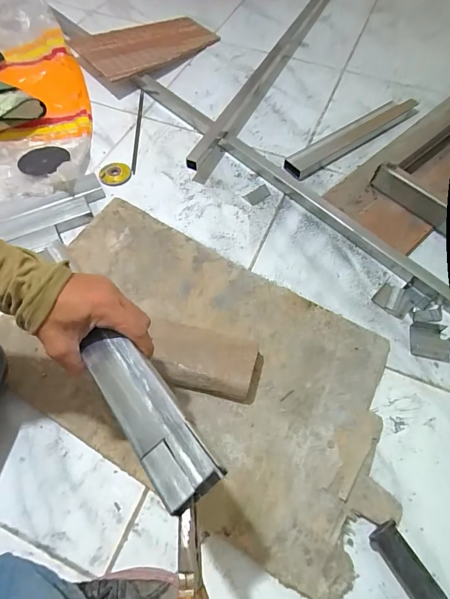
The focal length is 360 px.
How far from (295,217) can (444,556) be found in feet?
1.888

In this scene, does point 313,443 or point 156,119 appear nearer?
point 313,443

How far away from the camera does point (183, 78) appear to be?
3.177ft

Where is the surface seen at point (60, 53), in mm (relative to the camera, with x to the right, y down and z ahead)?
(-429, -642, 931)

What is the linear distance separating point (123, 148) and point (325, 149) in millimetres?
460

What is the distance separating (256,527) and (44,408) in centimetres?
33.5

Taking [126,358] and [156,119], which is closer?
[126,358]

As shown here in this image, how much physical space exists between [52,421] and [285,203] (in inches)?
22.58

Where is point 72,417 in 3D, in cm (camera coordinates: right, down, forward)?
(-21.7, 16.9, 50.9)

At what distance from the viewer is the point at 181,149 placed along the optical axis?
31.64 inches

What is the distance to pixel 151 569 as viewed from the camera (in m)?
0.417

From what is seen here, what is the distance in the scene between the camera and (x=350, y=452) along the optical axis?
484 mm

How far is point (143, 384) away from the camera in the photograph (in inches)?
12.87

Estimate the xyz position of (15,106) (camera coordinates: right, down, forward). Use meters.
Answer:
(-0.454, -0.419, 0.773)

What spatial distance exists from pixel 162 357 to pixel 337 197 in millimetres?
492

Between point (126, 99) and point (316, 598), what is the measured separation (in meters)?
1.038

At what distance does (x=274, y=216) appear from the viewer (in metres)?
0.718

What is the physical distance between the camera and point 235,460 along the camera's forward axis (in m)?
0.481

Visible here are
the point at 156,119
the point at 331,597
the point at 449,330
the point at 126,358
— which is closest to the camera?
the point at 126,358

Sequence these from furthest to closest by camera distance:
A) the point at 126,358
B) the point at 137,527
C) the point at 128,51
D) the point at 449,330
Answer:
the point at 128,51 > the point at 449,330 > the point at 137,527 > the point at 126,358

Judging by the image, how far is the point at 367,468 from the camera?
1.562ft

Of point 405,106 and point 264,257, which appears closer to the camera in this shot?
point 264,257

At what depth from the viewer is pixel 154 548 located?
437mm
